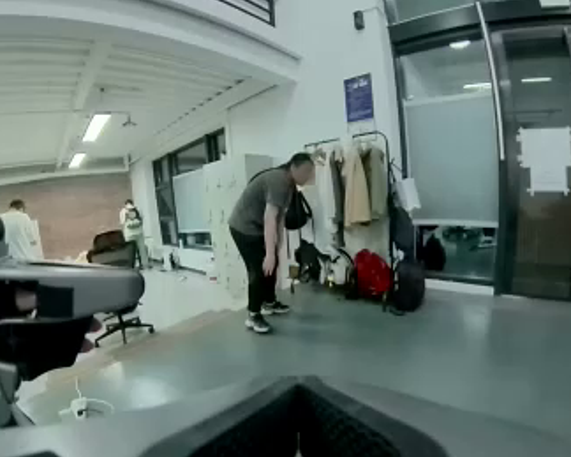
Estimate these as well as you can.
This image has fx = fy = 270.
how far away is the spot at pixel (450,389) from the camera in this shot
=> 1.13 m.
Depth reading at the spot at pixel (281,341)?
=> 1.88 m.
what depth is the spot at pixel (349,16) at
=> 2.42 m.
